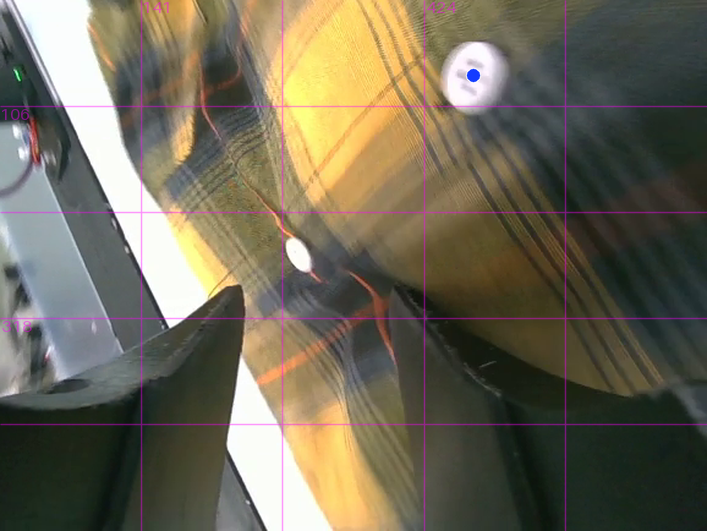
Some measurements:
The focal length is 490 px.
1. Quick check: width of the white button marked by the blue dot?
0.016 m
